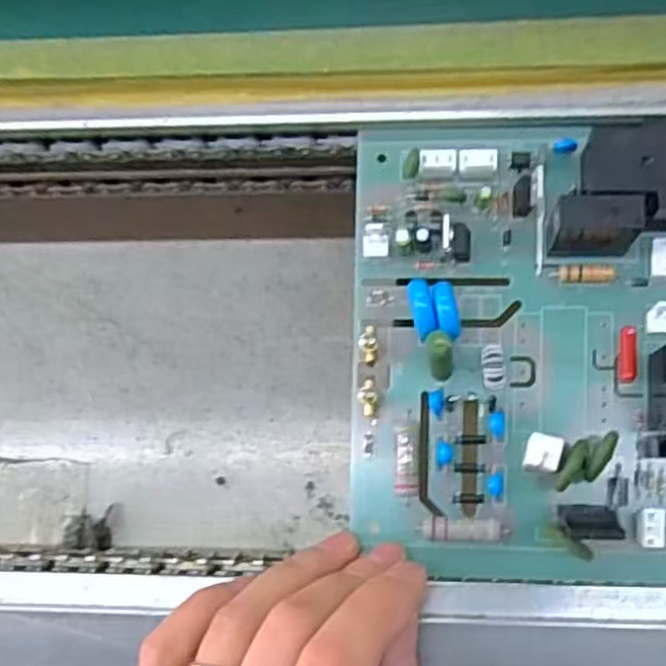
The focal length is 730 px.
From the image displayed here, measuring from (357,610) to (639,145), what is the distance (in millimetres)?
157

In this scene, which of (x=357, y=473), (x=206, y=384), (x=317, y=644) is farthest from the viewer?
(x=206, y=384)

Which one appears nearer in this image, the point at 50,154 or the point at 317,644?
the point at 317,644

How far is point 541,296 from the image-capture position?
236 millimetres

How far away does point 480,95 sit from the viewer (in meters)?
0.24

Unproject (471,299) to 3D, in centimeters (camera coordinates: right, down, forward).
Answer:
(4.5, -0.9, 23.9)

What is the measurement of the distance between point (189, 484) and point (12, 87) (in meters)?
0.17

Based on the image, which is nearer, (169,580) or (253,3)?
(169,580)

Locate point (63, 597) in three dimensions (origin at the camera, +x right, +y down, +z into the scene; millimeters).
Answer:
(-87, 87, 233)

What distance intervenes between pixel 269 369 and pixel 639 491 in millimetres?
186

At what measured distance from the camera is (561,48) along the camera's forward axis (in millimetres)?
237

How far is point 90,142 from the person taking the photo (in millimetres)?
275

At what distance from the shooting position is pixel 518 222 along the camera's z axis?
241 millimetres

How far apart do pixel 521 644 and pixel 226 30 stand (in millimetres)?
214

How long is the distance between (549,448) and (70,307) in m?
0.26

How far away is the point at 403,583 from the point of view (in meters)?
0.19

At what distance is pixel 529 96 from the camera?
0.797 feet

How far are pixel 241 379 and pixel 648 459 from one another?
0.639 ft

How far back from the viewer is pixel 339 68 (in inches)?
9.67

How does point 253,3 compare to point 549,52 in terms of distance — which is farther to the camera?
point 253,3

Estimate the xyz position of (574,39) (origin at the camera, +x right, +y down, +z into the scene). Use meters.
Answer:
(0.075, -0.086, 0.238)

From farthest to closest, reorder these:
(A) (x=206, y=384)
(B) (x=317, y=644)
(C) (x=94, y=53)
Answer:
1. (A) (x=206, y=384)
2. (C) (x=94, y=53)
3. (B) (x=317, y=644)

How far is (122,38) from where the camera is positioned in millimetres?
261
